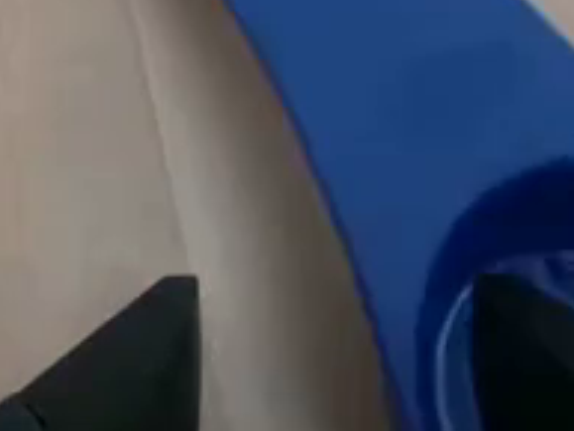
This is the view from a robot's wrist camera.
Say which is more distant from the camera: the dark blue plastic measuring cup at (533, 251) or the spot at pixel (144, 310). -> The dark blue plastic measuring cup at (533, 251) lies farther out.
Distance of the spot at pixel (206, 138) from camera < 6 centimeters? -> No.
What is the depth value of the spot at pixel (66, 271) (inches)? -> Its depth is about 4.4 inches.
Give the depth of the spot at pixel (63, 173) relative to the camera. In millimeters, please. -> The depth is 116 millimeters.
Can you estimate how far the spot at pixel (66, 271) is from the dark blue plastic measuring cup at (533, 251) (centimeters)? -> Just about 5.6 centimeters.
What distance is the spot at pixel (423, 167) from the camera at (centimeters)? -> I'd estimate 10.9 centimeters.
